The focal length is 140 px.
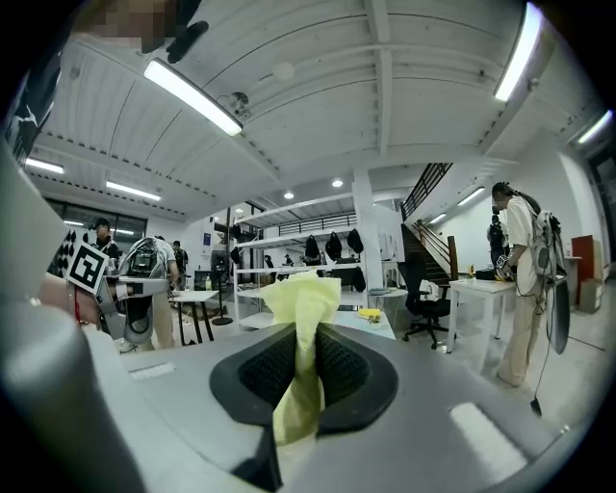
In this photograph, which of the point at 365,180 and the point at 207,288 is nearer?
the point at 207,288

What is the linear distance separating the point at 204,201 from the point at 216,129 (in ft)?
8.29

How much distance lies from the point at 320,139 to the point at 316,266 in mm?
1894

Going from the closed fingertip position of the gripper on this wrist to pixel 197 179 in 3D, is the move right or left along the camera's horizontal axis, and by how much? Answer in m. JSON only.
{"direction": "left", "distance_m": 2.198}

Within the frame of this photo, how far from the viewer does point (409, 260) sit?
5.809 feet

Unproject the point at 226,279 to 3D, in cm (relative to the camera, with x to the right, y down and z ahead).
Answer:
(-315.3, 120.8, 524.0)

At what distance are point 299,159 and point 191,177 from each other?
2174mm

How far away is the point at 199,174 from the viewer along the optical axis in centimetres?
225.2

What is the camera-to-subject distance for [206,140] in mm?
1547

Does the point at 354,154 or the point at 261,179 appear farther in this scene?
the point at 261,179

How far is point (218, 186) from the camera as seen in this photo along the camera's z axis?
2.75 metres

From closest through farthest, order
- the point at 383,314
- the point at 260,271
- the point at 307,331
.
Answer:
the point at 307,331 → the point at 383,314 → the point at 260,271

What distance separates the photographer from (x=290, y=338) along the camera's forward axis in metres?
0.09

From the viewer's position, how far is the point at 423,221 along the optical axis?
15.802ft

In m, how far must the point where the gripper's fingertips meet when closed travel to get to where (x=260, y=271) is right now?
2.03

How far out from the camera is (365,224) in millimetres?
1930

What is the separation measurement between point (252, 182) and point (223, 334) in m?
2.94

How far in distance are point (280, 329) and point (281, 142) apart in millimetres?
2531

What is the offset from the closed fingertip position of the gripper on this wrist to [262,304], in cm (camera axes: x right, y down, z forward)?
(-88.2, 106.1, 262.7)

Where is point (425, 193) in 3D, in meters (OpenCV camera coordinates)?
(4.020, -1.893, 3.918)

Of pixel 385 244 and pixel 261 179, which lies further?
pixel 385 244

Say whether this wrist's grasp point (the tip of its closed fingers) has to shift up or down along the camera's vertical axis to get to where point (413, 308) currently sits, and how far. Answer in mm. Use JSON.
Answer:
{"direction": "down", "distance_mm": 662}

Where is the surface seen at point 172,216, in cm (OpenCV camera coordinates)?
(-403.7, -99.3, 340.2)

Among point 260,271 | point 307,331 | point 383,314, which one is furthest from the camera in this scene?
point 260,271

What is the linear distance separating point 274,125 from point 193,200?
2.95m

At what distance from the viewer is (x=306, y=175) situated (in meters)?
2.51

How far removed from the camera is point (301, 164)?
2.48 metres
